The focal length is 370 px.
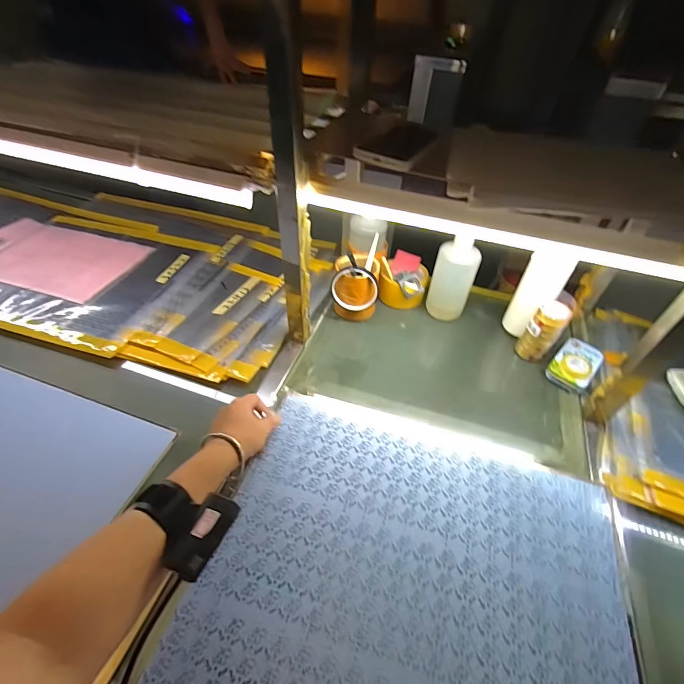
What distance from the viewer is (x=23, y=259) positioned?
77.5 cm

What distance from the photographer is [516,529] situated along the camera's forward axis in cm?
46.4

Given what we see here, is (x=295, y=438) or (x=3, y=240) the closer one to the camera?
(x=295, y=438)

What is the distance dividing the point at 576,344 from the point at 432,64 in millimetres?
1017

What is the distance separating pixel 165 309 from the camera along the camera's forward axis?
699 millimetres

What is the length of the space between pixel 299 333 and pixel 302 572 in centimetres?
36.3

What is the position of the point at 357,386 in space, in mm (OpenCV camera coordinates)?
(26, 74, 610)

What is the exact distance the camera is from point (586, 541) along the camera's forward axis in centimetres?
43.8

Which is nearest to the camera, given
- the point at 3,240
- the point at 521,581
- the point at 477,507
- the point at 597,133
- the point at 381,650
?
the point at 381,650

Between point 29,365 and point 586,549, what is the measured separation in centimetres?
85.3

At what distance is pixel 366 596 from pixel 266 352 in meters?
0.385

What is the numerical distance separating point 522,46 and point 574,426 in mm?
2534

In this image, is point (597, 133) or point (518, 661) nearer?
point (518, 661)

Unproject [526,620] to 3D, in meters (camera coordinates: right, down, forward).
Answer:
(0.201, 0.304, 0.401)

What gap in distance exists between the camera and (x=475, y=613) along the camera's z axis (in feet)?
1.320

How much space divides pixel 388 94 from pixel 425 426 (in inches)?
49.31

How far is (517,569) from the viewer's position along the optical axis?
0.435 meters

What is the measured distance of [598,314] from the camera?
2.511 ft

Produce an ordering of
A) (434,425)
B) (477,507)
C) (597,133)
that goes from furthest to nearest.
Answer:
1. (597,133)
2. (434,425)
3. (477,507)

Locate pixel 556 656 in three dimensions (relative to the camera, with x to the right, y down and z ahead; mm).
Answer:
(222, 325, 380)

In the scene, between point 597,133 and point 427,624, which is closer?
point 427,624

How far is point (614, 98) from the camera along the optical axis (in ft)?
3.601

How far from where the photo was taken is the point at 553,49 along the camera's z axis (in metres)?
1.964
